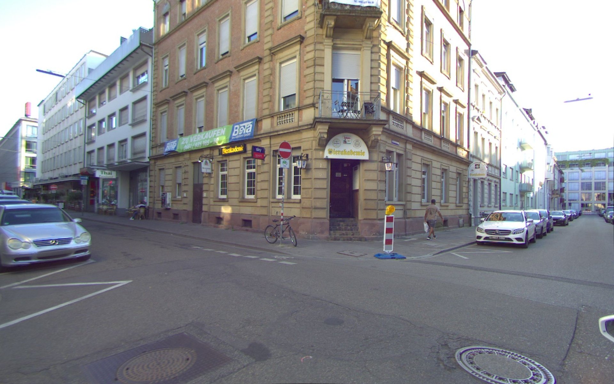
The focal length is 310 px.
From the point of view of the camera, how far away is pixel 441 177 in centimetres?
1957

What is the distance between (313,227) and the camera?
1257 cm

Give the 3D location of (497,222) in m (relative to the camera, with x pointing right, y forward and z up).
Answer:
(7.65, 12.80, -1.12)

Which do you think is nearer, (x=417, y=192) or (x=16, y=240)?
(x=16, y=240)

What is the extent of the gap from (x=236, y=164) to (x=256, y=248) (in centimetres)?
661

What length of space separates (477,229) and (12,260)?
48.6 ft

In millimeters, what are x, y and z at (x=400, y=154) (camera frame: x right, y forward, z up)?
(4298, 14879, 1820)

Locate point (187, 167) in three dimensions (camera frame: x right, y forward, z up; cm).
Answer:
(-755, 1956, 158)

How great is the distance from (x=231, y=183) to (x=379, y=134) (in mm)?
7999

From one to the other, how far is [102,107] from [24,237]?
30.2 metres

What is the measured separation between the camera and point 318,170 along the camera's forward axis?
1262 cm

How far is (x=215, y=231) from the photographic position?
14573 millimetres

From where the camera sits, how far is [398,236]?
13.4 m

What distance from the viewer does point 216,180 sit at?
1771 centimetres

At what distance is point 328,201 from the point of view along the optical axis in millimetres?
14404

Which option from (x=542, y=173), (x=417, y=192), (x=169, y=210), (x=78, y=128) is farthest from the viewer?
(x=542, y=173)

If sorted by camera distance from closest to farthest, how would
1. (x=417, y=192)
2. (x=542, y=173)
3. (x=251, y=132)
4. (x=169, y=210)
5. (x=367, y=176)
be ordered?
(x=367, y=176) → (x=251, y=132) → (x=417, y=192) → (x=169, y=210) → (x=542, y=173)

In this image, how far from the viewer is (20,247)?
6.68 m

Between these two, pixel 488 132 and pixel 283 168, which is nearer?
pixel 283 168

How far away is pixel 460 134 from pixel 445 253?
14.2m

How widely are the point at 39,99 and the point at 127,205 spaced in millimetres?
43212

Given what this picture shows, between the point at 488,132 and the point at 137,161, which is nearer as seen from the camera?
the point at 137,161

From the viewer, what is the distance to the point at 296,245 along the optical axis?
10899mm
